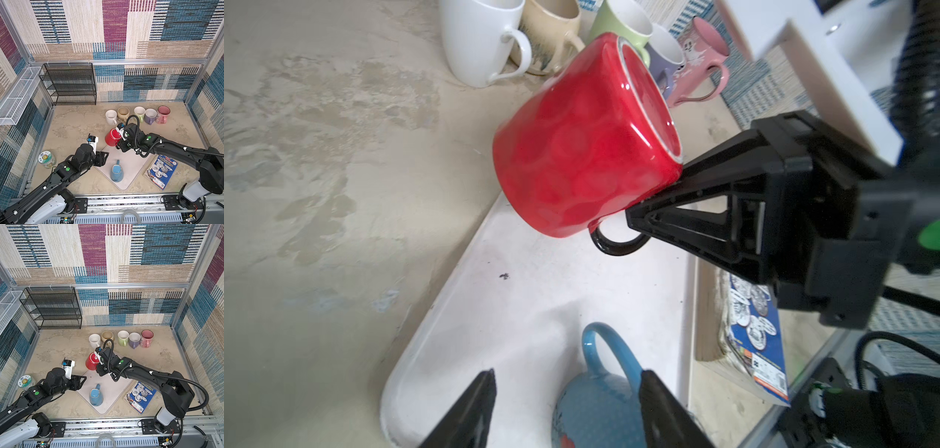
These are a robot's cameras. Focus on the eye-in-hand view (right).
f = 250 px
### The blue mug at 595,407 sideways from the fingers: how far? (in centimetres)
right: 2.2

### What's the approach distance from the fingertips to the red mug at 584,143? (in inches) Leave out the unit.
2.4

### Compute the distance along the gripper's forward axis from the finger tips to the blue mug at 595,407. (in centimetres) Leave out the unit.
4.3

